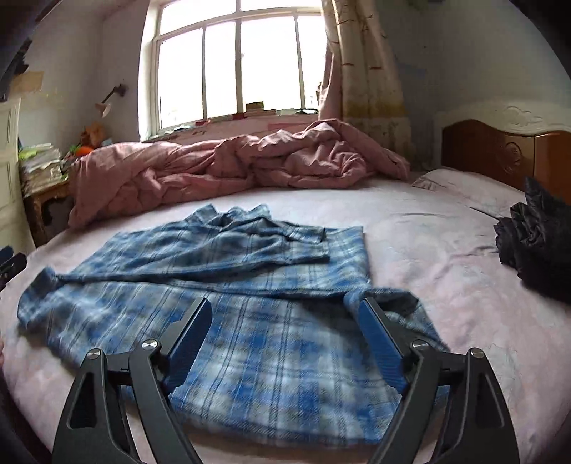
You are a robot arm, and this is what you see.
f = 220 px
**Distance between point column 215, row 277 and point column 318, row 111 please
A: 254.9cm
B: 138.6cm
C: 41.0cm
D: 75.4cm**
B

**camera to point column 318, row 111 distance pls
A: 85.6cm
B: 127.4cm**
B

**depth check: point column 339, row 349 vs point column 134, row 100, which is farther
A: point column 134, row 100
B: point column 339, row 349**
A

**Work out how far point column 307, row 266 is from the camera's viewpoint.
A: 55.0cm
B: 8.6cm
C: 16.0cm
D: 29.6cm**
D

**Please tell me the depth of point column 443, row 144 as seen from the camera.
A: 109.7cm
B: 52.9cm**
A

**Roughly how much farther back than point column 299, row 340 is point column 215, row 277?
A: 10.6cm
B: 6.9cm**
A

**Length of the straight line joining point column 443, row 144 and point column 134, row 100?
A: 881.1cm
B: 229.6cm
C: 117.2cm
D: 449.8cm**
B

